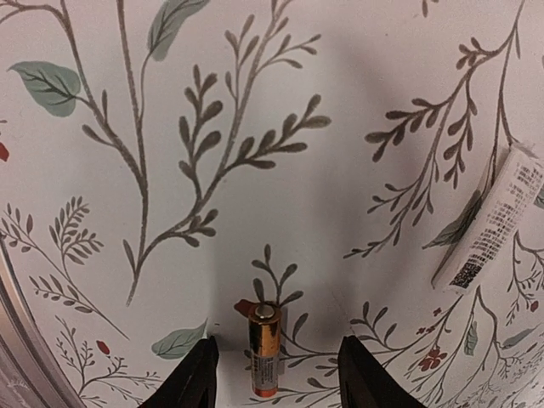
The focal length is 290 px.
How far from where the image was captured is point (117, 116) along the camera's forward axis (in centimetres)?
6.9

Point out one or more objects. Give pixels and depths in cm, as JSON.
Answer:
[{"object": "flowered cloth", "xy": [340, 127], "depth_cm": 7.2}, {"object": "printed white strip", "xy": [497, 213], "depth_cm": 7.6}]

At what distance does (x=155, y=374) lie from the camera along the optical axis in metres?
0.103

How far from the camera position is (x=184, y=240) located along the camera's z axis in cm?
8.2

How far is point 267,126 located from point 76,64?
0.192 ft

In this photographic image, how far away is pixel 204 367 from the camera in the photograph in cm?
7.8

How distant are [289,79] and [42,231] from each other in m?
0.095

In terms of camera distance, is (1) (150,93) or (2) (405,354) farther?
(2) (405,354)

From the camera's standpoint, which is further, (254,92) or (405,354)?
(405,354)

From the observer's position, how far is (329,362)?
0.335ft

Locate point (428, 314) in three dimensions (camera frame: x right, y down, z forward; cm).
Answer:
(6.0, 4.3, 9.6)

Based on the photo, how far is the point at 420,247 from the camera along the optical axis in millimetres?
85

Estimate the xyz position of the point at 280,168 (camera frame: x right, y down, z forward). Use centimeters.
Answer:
(0.2, -0.9, 7.5)

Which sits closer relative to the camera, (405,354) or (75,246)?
(75,246)

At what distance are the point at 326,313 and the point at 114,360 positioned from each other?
94 mm

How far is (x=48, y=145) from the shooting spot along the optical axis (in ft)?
0.229

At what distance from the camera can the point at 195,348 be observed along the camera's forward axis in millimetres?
83

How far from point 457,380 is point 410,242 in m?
0.109
